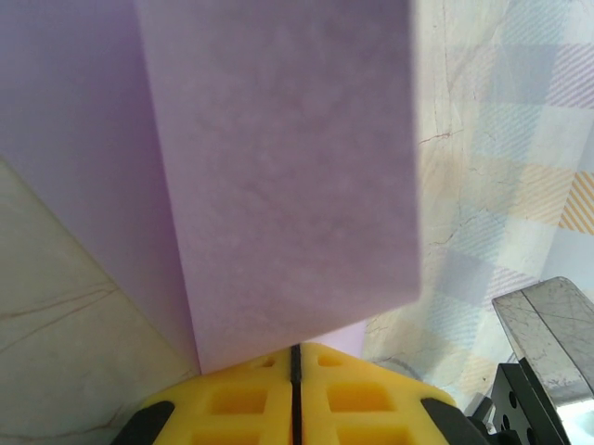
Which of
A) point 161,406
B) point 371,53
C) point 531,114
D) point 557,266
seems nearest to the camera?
point 161,406

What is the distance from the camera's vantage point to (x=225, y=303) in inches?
2.82

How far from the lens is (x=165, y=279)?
0.200 ft

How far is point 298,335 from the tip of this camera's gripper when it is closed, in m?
0.010

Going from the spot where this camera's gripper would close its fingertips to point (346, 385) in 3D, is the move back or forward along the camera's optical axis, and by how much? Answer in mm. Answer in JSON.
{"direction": "back", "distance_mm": 23}

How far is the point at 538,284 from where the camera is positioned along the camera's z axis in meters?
0.114

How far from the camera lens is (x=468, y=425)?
2.18 inches

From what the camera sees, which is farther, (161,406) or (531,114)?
(531,114)

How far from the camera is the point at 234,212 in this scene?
0.068 metres

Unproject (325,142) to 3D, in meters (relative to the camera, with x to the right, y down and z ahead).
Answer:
(0.007, -0.017, 0.077)

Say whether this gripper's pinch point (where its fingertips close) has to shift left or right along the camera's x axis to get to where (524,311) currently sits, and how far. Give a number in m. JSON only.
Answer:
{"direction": "right", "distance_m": 0.069}

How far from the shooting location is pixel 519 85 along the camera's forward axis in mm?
179

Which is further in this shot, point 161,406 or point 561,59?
point 561,59

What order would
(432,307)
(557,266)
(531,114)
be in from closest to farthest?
1. (432,307)
2. (531,114)
3. (557,266)

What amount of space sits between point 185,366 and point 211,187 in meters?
0.035

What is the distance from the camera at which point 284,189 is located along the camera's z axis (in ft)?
0.240

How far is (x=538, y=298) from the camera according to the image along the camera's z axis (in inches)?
4.33

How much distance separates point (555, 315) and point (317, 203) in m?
0.080

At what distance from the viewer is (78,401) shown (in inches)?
2.18

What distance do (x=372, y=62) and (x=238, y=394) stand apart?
7.6cm

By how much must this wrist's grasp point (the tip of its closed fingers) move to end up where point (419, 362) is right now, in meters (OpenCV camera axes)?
(0.064, 0.036, 0.093)

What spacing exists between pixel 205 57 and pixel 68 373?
0.170 feet

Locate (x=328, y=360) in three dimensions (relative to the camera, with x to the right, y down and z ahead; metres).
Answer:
(0.008, 0.030, 0.079)

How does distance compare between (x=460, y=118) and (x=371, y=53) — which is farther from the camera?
(x=460, y=118)

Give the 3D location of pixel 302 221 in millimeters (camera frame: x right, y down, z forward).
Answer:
(2, -1, 78)

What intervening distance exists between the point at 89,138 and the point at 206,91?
0.78 inches

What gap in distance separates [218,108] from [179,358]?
0.046m
